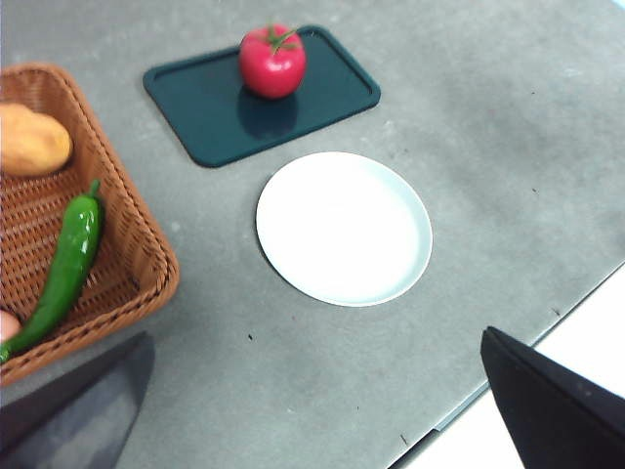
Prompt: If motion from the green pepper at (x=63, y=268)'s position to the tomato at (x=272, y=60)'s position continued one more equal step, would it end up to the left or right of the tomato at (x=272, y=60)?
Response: right

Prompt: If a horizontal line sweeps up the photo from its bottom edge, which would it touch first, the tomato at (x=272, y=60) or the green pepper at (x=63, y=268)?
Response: the green pepper

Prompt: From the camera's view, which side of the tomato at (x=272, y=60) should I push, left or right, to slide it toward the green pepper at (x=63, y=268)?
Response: right

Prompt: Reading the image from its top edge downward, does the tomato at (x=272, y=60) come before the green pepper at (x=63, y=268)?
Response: yes

